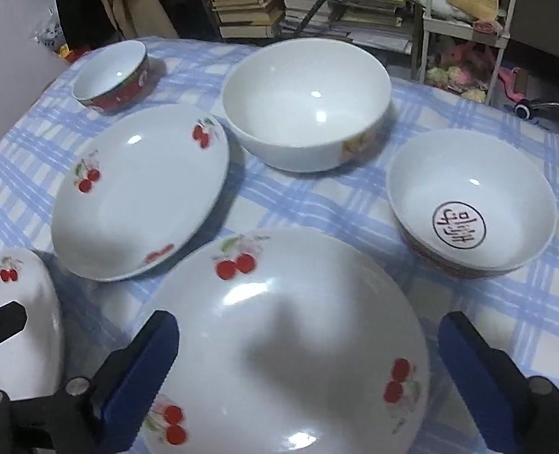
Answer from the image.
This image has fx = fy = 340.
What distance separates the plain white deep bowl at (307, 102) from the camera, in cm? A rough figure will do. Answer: Depth: 31 cm.
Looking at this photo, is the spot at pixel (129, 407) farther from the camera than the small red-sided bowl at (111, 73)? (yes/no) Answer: no
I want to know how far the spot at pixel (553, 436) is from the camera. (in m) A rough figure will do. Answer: That's 0.04 m.
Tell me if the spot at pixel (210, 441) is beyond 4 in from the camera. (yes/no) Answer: yes
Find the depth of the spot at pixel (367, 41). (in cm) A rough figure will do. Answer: Approximately 87 cm.
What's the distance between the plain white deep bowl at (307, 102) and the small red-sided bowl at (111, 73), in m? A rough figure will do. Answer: Somewhere around 0.30 m.
